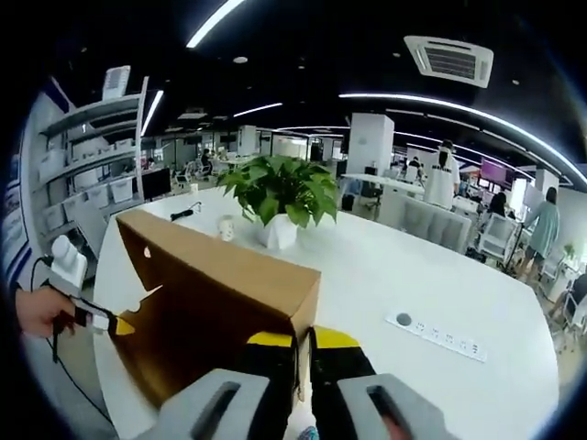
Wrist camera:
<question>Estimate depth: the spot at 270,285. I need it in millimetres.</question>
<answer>Around 95 millimetres</answer>
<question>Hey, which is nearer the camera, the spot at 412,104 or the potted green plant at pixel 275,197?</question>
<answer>The potted green plant at pixel 275,197</answer>
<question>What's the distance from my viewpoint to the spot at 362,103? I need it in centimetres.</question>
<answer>Around 423.0 centimetres</answer>
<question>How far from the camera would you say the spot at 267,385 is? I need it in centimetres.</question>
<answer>Around 5.1 centimetres</answer>
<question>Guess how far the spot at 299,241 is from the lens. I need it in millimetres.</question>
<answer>Around 705 millimetres</answer>
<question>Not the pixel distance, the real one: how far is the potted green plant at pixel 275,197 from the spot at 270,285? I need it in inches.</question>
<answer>Around 18.0 inches</answer>
